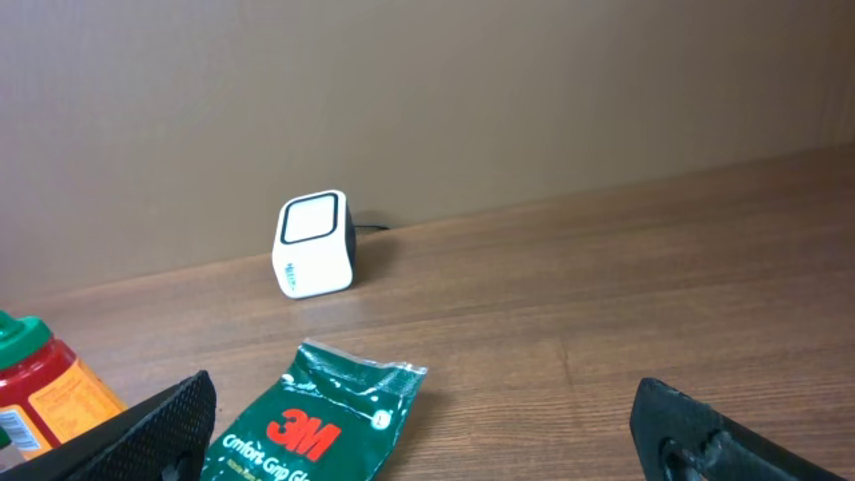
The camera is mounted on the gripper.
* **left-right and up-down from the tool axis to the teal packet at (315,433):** 7.8 centimeters to the left, then 18.3 centimeters down
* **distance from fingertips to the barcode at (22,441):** 27.7 centimeters
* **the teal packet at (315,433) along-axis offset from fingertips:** 15.0 centimeters
